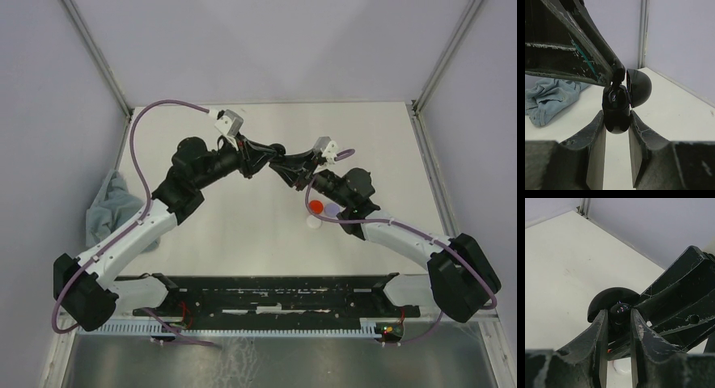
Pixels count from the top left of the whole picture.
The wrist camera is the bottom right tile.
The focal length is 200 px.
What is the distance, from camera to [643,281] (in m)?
0.67

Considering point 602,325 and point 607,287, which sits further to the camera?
point 607,287

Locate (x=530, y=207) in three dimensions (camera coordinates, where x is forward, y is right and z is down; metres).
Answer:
(0.650, -0.299, -0.287)

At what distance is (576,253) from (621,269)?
162mm

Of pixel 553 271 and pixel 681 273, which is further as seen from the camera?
pixel 553 271

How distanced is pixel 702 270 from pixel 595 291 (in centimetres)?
43.3

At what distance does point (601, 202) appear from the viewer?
2.669 feet

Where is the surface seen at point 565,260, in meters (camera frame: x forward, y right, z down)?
(0.634, -0.174, -0.104)

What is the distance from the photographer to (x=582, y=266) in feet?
2.09

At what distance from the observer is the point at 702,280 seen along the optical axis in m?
0.18

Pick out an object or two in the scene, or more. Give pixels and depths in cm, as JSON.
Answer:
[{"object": "case", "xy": [608, 303], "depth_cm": 15.2}, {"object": "small black earbud", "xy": [620, 310], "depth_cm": 14.6}]

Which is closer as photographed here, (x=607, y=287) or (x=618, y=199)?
(x=607, y=287)

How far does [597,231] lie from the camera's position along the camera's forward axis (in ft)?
2.56

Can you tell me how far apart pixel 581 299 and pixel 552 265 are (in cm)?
15.1

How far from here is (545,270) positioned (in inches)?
23.07

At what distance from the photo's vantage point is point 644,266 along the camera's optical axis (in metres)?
0.73

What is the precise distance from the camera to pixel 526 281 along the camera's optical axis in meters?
0.54

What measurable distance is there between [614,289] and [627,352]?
5.9cm
